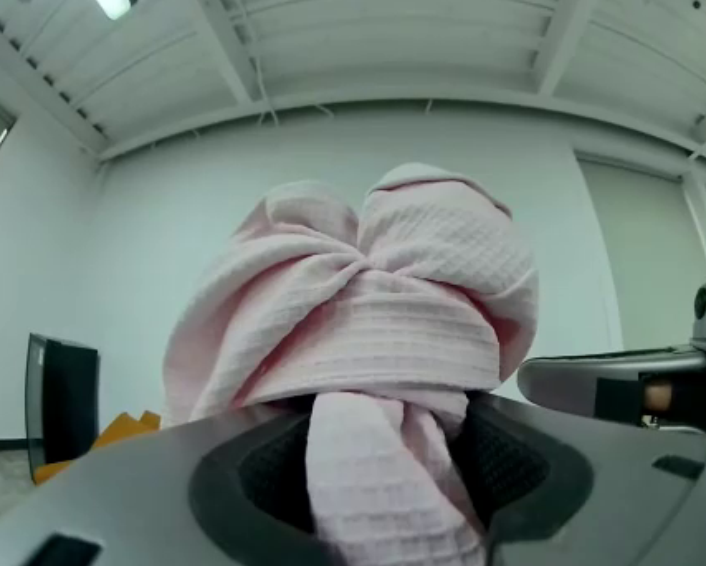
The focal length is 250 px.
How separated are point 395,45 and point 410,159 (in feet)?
2.476

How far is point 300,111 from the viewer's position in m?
1.588

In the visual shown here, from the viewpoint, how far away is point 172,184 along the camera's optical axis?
5.348 ft

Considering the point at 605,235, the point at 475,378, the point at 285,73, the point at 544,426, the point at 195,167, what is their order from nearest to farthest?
the point at 544,426
the point at 475,378
the point at 605,235
the point at 285,73
the point at 195,167

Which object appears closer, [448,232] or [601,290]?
[448,232]

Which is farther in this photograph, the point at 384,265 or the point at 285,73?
the point at 285,73

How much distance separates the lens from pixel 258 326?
97 mm

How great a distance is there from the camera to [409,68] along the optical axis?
1.284 m

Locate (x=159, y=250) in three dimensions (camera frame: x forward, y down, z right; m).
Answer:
(1.474, -0.201, -1.290)

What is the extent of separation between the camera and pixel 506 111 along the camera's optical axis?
1.320 meters

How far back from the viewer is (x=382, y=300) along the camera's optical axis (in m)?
0.090

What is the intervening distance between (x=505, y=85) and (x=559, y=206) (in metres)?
0.868

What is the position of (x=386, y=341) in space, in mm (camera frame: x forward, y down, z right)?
(88, 21, 12)

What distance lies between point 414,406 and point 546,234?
4.710 ft

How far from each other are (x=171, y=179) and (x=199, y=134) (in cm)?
44.5

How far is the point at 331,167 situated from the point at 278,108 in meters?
0.643

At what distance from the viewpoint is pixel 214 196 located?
1.506 meters

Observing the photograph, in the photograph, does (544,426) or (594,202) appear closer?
(544,426)

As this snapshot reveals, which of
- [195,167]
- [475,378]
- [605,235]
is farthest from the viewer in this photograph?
[195,167]

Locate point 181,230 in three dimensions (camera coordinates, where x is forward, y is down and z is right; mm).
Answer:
(1480, -327, -1127)

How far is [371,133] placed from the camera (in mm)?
1423

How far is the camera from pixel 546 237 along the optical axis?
3.512 ft

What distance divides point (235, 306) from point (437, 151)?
1.535 metres
